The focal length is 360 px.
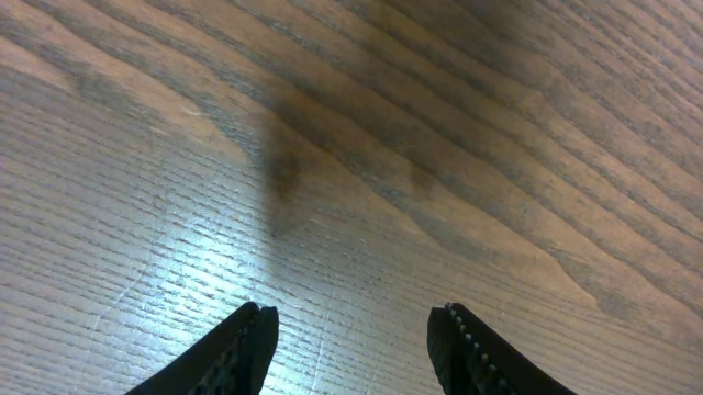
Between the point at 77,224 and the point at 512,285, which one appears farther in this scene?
the point at 512,285

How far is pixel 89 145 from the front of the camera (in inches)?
4.67

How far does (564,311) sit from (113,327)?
0.599ft

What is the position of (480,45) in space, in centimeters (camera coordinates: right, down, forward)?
(4.6, -5.6, 13.0)

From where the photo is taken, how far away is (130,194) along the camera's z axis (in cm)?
12.3

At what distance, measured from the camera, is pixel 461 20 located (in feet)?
0.420

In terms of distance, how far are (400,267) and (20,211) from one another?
0.442ft

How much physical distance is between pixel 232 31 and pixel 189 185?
55mm

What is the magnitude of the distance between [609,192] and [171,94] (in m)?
0.174

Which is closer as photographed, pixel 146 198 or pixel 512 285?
pixel 146 198

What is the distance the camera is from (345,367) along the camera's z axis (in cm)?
14.6

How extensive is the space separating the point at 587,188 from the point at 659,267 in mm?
55

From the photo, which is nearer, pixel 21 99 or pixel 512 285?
pixel 21 99

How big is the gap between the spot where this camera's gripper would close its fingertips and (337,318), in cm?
4.9

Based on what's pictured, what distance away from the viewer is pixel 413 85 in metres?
0.130

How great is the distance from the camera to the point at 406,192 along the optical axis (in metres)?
0.136

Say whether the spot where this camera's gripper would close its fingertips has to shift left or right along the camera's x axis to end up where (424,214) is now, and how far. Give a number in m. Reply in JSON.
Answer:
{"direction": "right", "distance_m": 0.028}

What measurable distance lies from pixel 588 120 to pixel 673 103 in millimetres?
39

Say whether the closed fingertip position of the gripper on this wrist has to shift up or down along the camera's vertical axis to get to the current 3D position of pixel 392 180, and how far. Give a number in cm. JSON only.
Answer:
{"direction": "up", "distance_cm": 4.0}

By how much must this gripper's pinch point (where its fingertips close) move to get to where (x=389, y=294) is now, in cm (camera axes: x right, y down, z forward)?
(1.5, 0.5, 4.7)

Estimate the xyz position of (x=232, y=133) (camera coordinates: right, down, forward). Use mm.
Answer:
(-43, -23, 124)

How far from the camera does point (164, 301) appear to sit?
13.1cm

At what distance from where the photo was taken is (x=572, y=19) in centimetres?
13.3

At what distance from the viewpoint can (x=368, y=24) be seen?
12.4cm

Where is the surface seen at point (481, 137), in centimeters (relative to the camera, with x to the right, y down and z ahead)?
(4.9, -2.3, 13.6)
